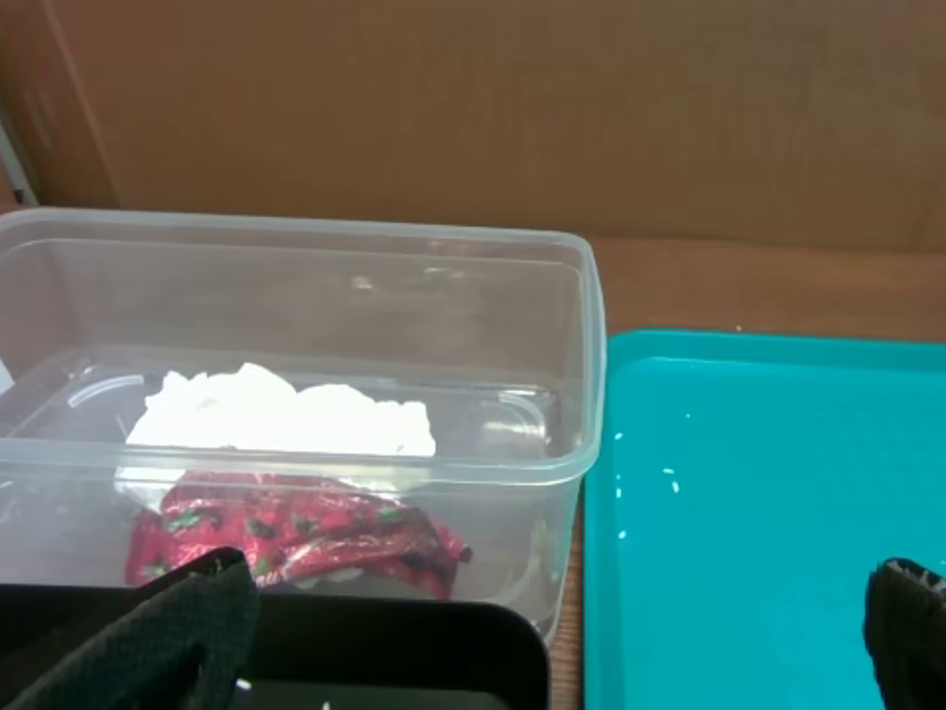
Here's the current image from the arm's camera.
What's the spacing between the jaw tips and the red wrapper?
17.7 cm

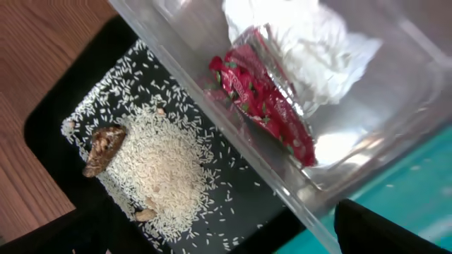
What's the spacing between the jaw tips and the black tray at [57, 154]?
26.5 cm

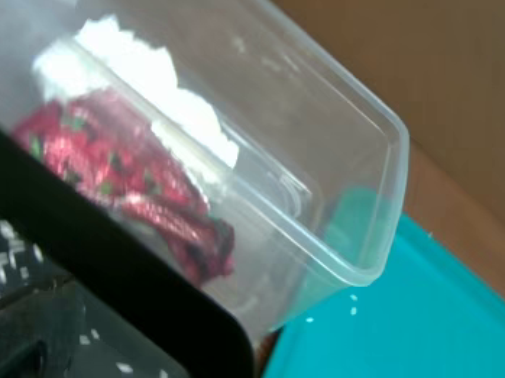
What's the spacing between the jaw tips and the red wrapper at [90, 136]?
19.8 cm

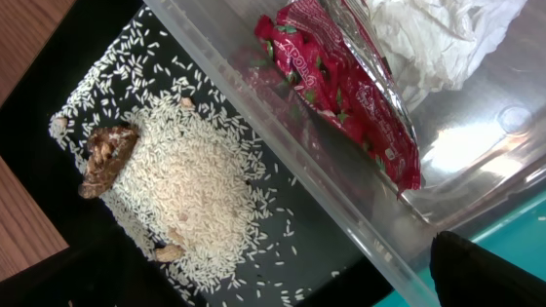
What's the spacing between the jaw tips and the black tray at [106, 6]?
22.1 cm

